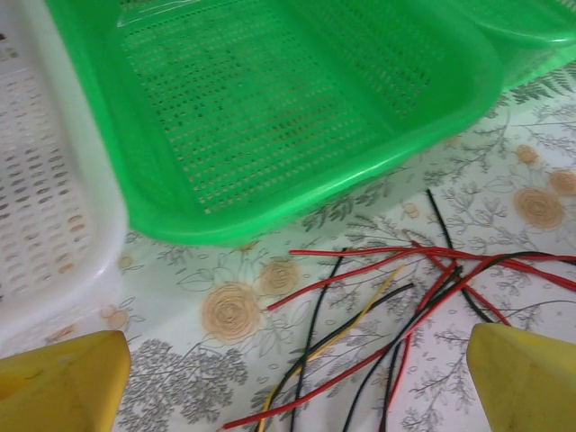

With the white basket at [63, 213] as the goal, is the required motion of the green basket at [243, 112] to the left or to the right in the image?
Left
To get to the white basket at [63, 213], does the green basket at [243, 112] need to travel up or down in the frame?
Down
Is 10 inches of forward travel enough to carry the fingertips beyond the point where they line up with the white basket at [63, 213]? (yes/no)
Yes
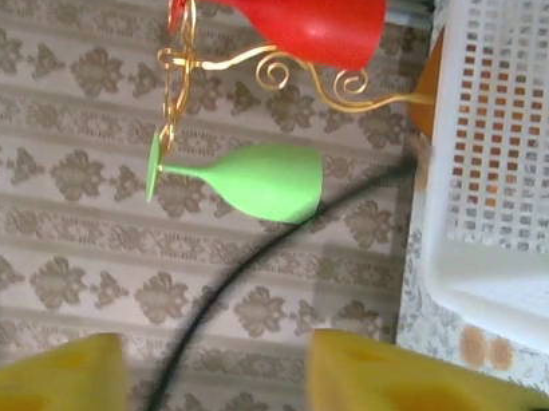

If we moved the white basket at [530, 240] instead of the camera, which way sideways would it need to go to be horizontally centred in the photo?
Left
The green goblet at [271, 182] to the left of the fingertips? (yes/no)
No
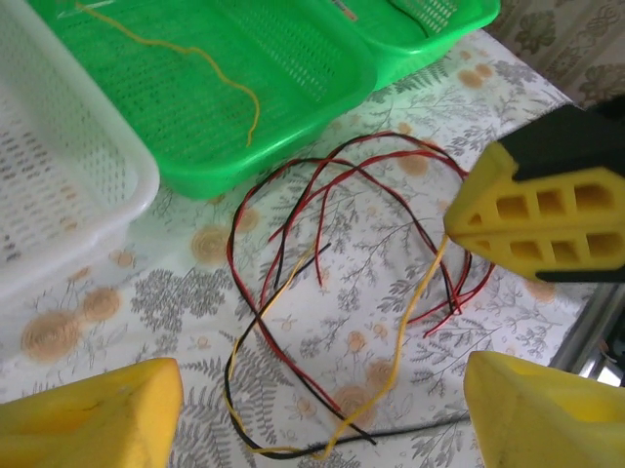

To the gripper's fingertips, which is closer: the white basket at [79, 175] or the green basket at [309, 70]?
The white basket
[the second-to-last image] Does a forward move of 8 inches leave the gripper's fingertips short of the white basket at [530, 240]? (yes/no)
Yes
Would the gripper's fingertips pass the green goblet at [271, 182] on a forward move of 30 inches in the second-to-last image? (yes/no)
Yes
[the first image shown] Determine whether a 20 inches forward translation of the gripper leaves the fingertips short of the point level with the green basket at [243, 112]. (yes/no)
No
